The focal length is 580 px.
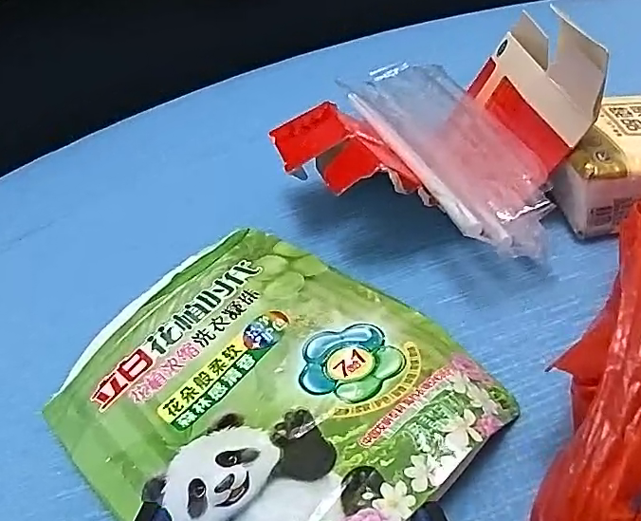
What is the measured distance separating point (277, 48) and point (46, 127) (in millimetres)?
138

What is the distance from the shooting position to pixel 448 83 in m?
0.206

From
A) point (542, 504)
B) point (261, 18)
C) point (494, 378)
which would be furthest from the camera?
point (261, 18)

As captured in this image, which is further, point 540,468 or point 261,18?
point 261,18

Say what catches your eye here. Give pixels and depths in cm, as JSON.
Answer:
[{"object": "green panda pouch", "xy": [282, 429], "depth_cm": 13.4}]

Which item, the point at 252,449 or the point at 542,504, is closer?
the point at 542,504

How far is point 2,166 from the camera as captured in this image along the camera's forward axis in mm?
309

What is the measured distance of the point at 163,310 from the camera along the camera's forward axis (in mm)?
175

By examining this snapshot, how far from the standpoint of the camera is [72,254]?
223mm

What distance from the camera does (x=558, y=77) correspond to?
0.170 metres

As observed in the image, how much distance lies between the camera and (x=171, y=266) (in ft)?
0.667

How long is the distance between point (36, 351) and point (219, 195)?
9.2 centimetres

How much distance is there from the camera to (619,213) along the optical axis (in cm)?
16.7

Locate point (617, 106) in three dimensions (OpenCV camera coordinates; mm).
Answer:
(104, -58, 184)

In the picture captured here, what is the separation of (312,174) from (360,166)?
5.2 cm

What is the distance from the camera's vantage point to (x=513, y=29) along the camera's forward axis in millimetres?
188

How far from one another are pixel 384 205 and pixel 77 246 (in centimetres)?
12.4

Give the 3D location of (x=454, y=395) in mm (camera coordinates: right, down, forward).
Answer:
(32, 31, 133)
